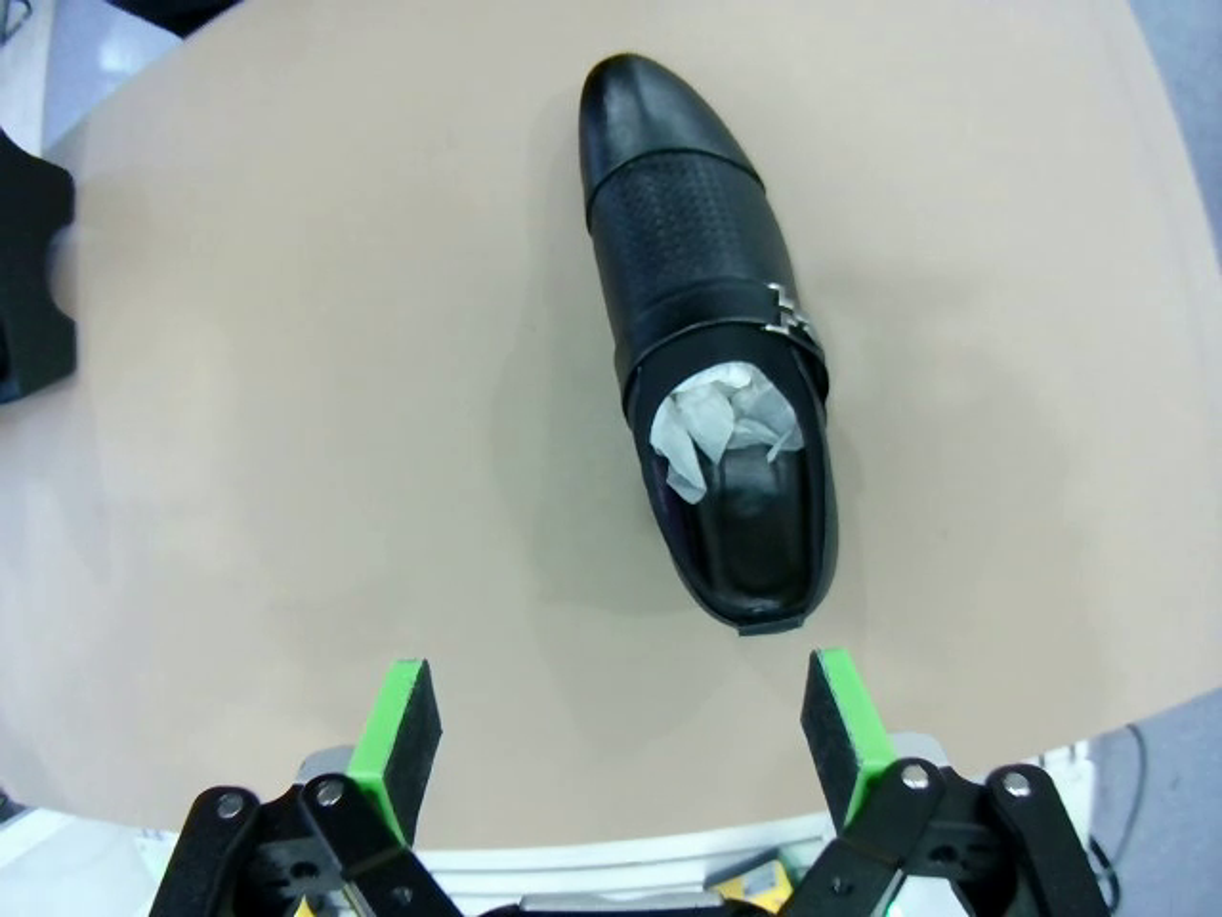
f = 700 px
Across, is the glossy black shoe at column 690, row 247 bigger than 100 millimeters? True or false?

False.

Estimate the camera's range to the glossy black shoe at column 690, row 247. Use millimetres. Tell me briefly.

Somewhere near 266 millimeters.

